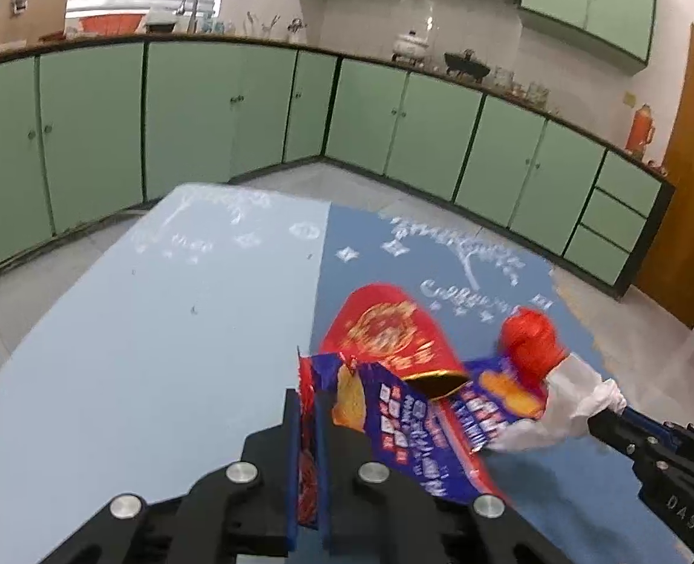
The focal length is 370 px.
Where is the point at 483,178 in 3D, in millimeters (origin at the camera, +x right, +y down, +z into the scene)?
(796, -604, 1992)

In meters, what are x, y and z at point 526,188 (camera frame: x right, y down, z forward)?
(1.019, -0.537, 1.879)

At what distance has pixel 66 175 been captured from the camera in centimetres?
101.1

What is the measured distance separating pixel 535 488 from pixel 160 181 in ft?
5.38

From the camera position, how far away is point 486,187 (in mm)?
2007

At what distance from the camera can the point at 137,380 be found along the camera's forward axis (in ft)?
0.68

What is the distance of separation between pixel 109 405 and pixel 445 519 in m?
0.21

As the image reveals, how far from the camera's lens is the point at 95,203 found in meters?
1.18

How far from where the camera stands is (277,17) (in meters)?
2.08

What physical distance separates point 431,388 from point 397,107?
218.9 cm

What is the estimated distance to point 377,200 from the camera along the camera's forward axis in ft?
6.75

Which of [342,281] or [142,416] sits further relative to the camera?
[342,281]

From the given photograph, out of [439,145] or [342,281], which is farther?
[439,145]

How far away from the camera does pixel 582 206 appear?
173.2 centimetres

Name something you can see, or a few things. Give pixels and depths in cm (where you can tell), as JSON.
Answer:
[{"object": "blue tablecloth", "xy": [122, 368], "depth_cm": 21.2}, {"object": "blue snack bag", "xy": [400, 428]}, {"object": "tissue", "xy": [575, 398], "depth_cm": 17.2}, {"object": "red pouch", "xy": [389, 338], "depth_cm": 23.9}]

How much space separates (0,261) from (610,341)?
8.263 feet

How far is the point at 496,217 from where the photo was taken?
2.05 meters

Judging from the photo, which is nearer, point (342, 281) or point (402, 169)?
point (342, 281)
